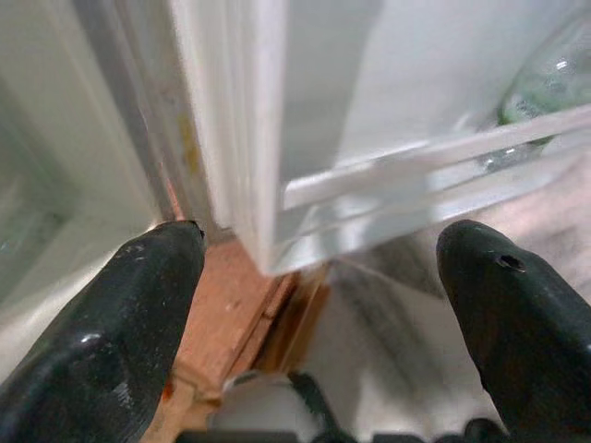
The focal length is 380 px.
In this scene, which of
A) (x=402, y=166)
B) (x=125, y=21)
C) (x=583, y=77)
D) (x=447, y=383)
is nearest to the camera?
(x=125, y=21)

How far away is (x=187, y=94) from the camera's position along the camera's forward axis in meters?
0.226

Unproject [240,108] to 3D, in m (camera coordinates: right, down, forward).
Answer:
(-0.027, -0.054, 0.177)

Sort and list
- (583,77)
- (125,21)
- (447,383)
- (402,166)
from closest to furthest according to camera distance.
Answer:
(125,21)
(402,166)
(583,77)
(447,383)

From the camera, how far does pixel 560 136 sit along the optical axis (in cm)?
36.7

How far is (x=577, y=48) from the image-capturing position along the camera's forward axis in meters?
0.334

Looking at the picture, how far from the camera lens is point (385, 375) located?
0.595 m

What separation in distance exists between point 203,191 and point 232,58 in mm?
177

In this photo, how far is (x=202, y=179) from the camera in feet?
1.000

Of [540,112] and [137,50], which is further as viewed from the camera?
[540,112]

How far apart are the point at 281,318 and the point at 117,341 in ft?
1.672

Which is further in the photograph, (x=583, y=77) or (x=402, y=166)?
(x=583, y=77)

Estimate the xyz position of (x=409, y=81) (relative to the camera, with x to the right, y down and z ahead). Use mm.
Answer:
(93, -116, 308)

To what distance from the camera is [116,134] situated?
0.283 m

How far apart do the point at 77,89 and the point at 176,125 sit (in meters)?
0.072

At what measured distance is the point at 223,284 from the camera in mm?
424

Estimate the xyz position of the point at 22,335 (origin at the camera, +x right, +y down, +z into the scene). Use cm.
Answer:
(-24.4, 10.1, 32.8)

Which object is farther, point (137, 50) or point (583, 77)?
point (583, 77)

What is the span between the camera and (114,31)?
201mm

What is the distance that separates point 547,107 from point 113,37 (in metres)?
0.395

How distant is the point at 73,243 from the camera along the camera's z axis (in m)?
0.376

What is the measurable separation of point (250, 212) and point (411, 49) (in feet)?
0.569

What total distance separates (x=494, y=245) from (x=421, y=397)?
59.3cm
